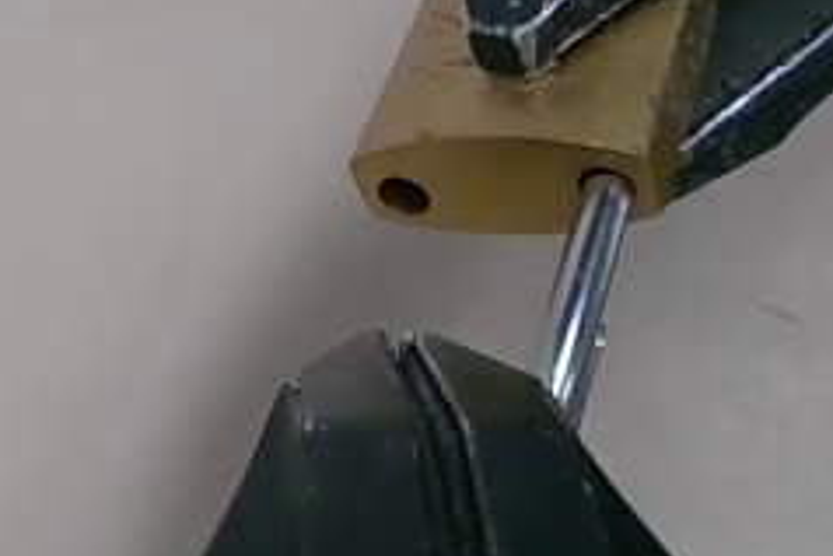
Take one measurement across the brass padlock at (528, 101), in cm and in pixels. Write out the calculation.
Actual span ≈ 2.2 cm
Endpoints: (376, 101), (684, 101)
Apparent span = 684 − 376 = 308 px
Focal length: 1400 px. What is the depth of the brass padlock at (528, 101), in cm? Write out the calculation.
Depth = focal length × actual span ÷ apparent span = 1400 × 2.2 ÷ 308 = 10.0 cm
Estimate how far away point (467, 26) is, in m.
0.098
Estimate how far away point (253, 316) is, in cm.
29.3
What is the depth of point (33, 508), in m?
0.260
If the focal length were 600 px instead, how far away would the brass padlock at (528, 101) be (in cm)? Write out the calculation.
Depth = focal length × actual span ÷ apparent span = 600 × 2.2 ÷ 308 = 4.3 cm
